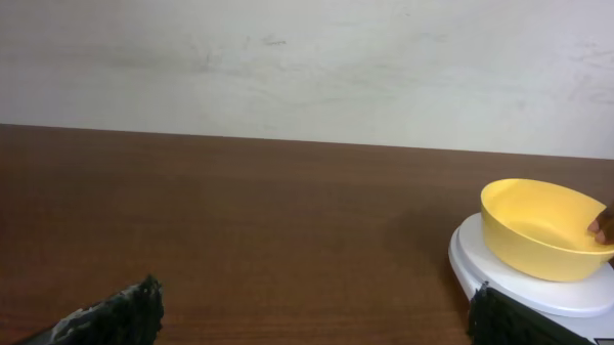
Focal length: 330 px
The pale-yellow bowl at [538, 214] vs the white scale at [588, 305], closer to tool tip?
white scale
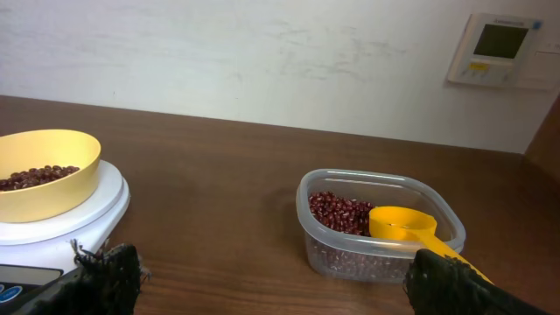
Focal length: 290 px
The white scale at [36, 248] vs the pale-yellow bowl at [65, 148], closer to tool tip?
white scale
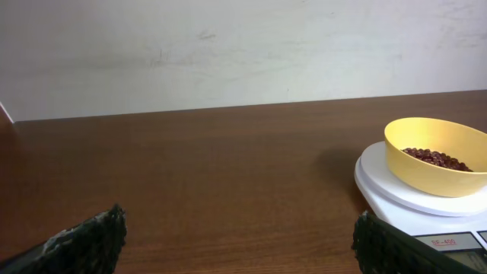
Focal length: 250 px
The white scale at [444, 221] vs the pale-yellow bowl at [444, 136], closer to tool tip?
white scale
